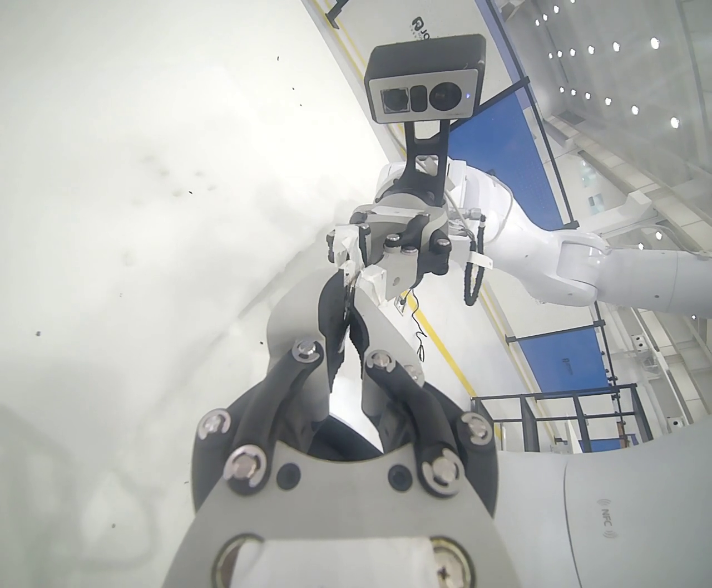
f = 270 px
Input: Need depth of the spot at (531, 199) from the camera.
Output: Depth: 259.7 centimetres.
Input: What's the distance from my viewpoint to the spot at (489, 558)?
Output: The camera is 5.0 centimetres from the spot at (489, 558).
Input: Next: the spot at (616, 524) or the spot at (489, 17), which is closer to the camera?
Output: Pretty sure it's the spot at (616, 524).
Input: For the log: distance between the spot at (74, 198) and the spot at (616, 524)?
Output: I get 53.6 centimetres.
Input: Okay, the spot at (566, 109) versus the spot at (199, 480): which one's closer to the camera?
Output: The spot at (199, 480), I think.
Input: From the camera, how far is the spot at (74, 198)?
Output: I'd estimate 14.9 centimetres.
